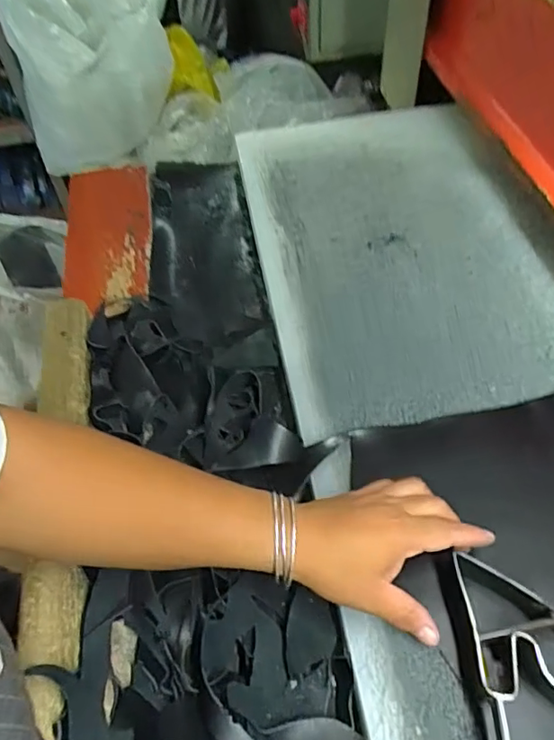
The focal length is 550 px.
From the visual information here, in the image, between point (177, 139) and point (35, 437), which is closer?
point (35, 437)

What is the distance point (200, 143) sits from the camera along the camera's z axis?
3.976ft

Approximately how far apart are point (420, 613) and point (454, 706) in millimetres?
65

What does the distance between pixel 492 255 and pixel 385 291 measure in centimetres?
14.4

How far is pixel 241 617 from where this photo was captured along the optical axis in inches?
16.62

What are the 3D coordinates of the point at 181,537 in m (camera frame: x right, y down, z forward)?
(-0.065, 0.114, 0.376)

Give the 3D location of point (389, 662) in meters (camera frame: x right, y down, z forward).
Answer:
(0.081, 0.208, 0.392)

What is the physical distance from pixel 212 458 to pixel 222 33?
2.018 meters

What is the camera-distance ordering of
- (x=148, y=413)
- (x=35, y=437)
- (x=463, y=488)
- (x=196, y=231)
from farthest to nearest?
(x=196, y=231) > (x=148, y=413) > (x=463, y=488) > (x=35, y=437)

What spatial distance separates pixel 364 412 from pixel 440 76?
1.796 ft

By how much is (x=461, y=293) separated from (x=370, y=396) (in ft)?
0.556

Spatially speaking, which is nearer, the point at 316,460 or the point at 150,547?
the point at 150,547

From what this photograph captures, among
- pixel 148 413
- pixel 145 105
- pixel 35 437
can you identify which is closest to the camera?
pixel 35 437

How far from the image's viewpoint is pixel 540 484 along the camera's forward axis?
1.520 feet

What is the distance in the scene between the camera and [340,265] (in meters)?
0.631

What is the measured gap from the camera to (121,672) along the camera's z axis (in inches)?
16.25

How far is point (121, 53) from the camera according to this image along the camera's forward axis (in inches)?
43.25

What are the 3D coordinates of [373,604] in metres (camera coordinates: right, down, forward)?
(0.066, 0.160, 0.376)

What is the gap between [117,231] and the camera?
0.722m

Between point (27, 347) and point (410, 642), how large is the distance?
1.361m

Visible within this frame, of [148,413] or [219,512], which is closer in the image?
[219,512]

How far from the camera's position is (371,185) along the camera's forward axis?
2.341ft

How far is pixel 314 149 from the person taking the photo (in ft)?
2.463
